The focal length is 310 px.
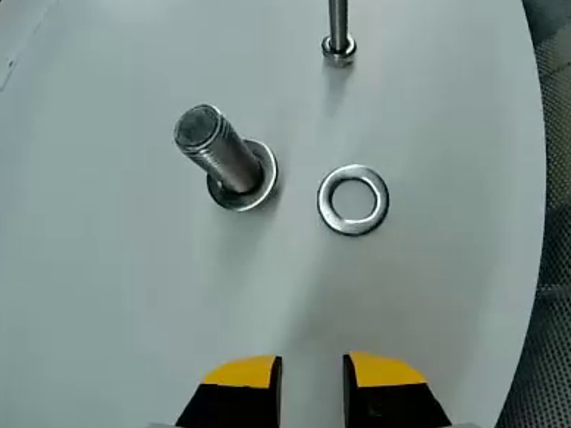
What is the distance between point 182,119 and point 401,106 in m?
0.120

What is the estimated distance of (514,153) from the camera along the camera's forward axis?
5.65 inches

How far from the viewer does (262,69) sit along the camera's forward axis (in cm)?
17.9

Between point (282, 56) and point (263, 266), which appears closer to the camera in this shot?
point (263, 266)

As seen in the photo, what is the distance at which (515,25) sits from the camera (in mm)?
157

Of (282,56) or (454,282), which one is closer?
(454,282)

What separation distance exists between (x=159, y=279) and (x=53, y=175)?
0.138 metres

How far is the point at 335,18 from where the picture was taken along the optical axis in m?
0.133

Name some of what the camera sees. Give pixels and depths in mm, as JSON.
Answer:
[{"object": "thin bolt", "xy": [338, 21], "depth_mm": 135}, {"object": "fat stud", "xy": [222, 153], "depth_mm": 109}, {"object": "white table", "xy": [110, 302], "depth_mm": 168}]

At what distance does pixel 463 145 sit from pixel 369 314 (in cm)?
10.5

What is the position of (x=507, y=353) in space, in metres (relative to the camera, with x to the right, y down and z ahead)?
(0.119, 0.076, 0.124)

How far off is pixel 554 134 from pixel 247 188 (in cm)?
21.0

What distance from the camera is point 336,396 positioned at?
0.450ft

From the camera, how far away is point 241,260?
0.158 m

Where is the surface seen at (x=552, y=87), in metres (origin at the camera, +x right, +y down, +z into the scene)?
(0.198, -0.098, 0.154)

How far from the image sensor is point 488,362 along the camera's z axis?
126 millimetres

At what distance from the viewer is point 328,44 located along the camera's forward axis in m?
0.160
